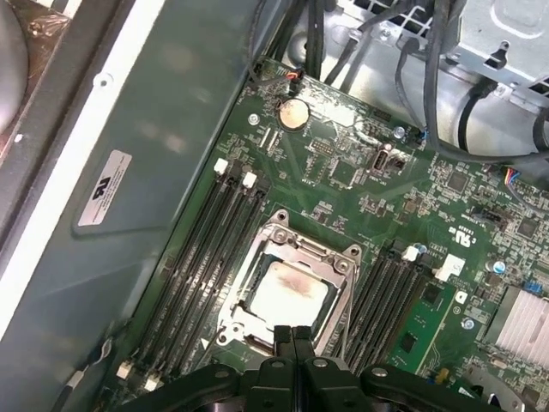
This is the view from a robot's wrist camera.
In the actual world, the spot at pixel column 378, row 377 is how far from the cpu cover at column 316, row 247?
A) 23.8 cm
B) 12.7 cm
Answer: B)
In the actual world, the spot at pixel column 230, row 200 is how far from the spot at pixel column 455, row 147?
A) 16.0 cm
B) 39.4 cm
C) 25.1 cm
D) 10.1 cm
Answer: A)
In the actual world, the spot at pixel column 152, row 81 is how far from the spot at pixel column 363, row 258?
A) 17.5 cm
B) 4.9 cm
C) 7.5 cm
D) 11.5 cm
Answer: A)
